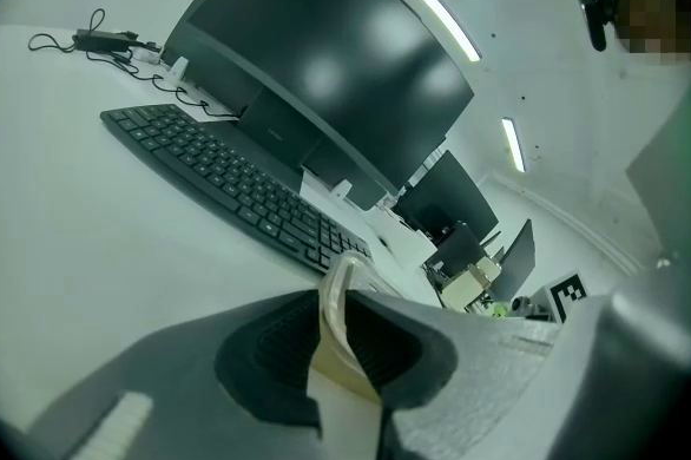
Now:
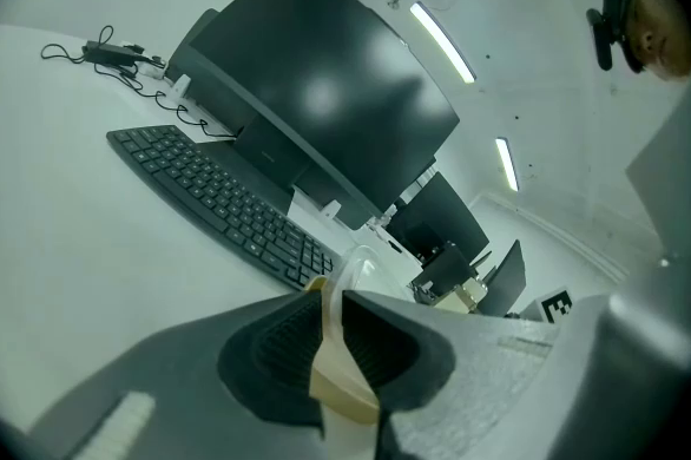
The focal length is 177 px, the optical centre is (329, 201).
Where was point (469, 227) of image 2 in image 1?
[479, 206]
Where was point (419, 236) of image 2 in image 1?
[428, 216]
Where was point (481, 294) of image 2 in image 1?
[495, 273]
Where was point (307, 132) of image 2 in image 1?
[317, 107]
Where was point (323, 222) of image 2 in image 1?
[335, 202]
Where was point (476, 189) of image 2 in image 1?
[483, 169]
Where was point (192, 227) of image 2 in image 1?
[200, 207]
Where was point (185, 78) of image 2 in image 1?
[183, 60]
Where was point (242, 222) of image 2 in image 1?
[254, 200]
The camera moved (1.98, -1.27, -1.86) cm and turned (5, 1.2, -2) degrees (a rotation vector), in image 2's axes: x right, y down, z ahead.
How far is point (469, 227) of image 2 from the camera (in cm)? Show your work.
Match in image 1: (479, 206)
Lens distortion: too large to triangulate
Estimated depth: about 82.3 cm
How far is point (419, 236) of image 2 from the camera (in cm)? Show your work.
Match in image 1: (428, 216)
Lens distortion: too large to triangulate
Estimated depth: about 84.7 cm
